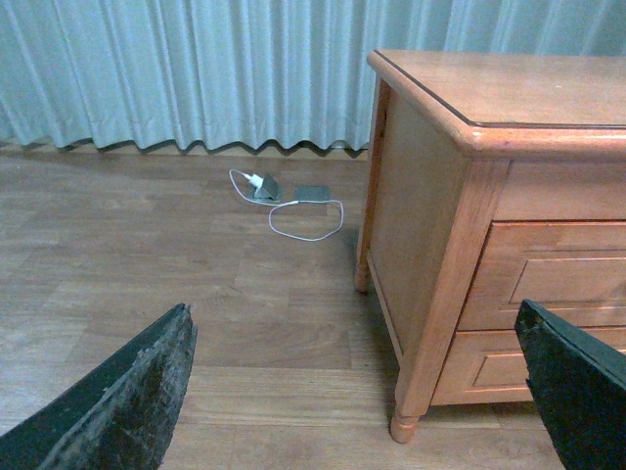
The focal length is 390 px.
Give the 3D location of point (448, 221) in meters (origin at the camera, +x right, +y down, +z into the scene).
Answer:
(0.131, -0.018, 0.377)

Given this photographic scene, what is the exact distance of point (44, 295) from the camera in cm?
88.2

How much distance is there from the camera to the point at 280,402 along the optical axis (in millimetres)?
673

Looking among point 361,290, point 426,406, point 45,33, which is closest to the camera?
point 426,406

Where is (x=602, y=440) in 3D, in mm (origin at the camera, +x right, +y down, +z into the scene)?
(55, 38, 74)

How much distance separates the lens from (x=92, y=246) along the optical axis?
1.037 metres

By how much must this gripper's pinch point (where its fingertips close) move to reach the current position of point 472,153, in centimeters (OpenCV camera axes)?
(12.0, -9.1, 21.1)

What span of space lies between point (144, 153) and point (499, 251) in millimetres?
1522

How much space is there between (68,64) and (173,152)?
0.459m

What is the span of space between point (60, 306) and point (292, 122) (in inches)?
41.06

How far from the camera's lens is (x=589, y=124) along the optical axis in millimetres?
317

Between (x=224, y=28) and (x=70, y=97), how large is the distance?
644 mm

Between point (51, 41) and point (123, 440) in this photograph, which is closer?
point (123, 440)

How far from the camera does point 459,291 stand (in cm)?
41.5

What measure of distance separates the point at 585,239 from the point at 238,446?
1.813 ft

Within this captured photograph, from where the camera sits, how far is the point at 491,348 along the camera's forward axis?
0.477 m

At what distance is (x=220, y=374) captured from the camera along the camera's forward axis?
719 millimetres

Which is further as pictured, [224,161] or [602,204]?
[224,161]

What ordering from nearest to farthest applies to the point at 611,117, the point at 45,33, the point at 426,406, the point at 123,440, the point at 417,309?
1. the point at 123,440
2. the point at 611,117
3. the point at 417,309
4. the point at 426,406
5. the point at 45,33

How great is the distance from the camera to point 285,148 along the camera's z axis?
1617 millimetres

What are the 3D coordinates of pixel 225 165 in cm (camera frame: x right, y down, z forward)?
(-33.8, -28.8, 151.2)

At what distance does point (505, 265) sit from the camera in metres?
0.400

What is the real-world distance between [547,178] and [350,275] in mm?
659

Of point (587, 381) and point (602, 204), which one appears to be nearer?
point (587, 381)

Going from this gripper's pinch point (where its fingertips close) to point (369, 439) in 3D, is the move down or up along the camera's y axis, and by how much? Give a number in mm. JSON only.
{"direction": "down", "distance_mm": 296}

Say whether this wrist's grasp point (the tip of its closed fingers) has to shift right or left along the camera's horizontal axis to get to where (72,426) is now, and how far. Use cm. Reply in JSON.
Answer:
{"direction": "left", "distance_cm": 4.7}

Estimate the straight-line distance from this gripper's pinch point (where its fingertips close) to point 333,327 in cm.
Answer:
74.5
